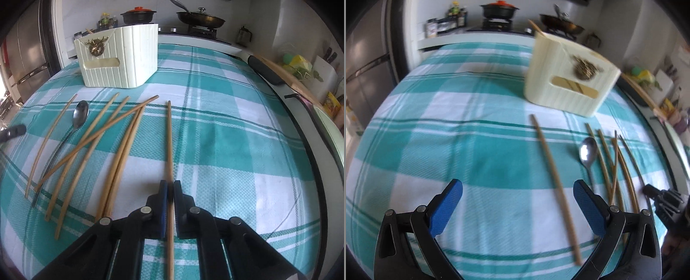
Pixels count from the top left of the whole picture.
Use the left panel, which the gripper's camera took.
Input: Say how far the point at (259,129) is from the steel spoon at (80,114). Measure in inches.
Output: 11.3 in.
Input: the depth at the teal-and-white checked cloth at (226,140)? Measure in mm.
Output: 164 mm.
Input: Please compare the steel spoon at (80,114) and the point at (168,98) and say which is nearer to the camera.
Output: The steel spoon at (80,114).
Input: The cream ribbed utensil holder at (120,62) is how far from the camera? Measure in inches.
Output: 7.2 in.
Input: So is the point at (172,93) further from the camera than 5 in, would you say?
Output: Yep.
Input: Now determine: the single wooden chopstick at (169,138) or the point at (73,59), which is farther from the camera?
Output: The point at (73,59).
